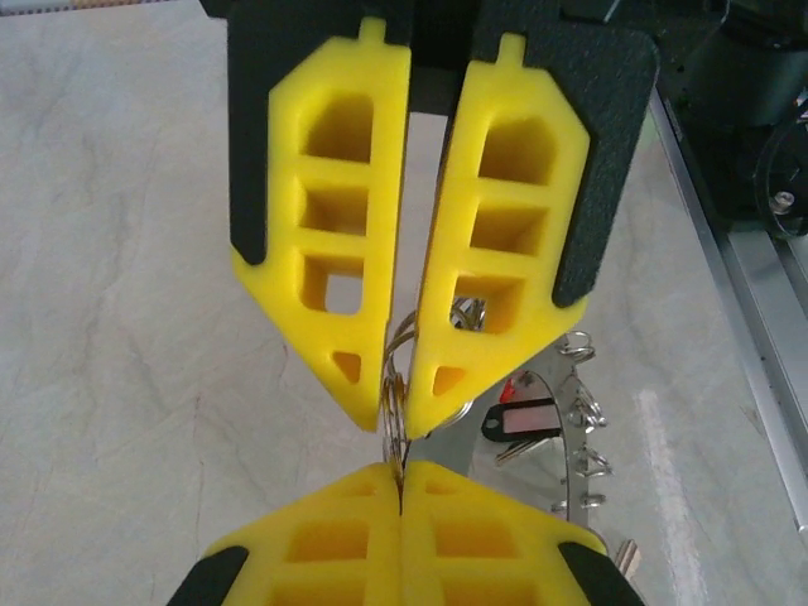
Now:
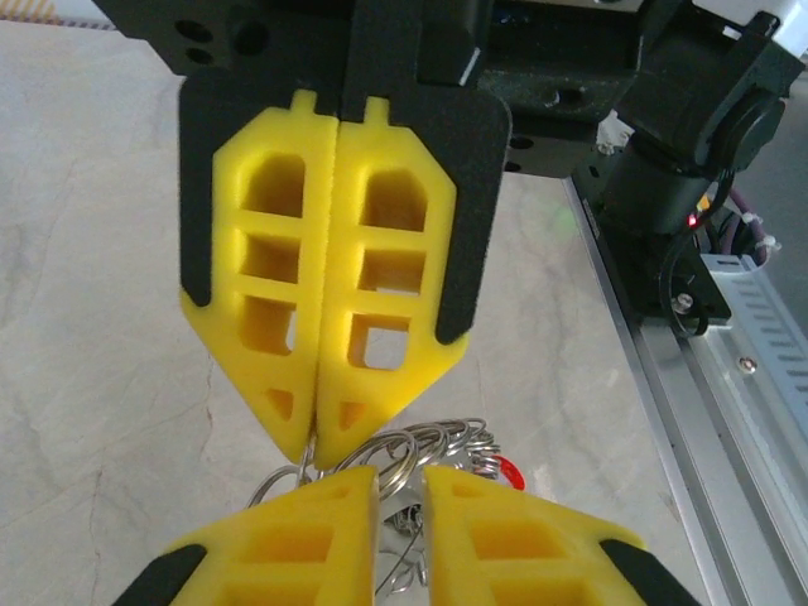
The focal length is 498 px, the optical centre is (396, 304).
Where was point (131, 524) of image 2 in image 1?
[226, 439]
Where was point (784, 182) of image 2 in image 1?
out of view
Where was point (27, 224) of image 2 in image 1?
[126, 190]
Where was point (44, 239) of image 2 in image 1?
[140, 202]
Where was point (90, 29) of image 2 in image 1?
[163, 3]
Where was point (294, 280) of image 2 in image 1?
moved
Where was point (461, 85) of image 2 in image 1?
moved
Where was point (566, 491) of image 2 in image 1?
[633, 407]
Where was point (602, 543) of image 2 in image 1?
on the gripper
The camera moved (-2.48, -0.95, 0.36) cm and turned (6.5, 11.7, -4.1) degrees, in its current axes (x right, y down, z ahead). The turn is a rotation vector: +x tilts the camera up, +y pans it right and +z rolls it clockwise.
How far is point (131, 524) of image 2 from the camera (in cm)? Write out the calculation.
In image 1: (226, 439)
Lens distortion: small
Corrected for the turn = (226, 439) rotated by (-6.5, -11.7, 4.1) degrees = (79, 501)
Disparity in x = 79 - 131 = -52 px
Pixels from centre = 79 - 396 = -317 px
Depth = (focal length * move right - pixels from centre * move ahead) / disparity = (498 * (-2.48) - (-317) * 0.36) / (-52) = (-1235.04 - (-114.12)) / (-52) = -1120.92 / (-52) = 21.6 cm
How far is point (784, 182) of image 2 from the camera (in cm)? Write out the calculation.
In image 1: out of view, so can't triangulate
Estimated depth ≈ 44.0 cm
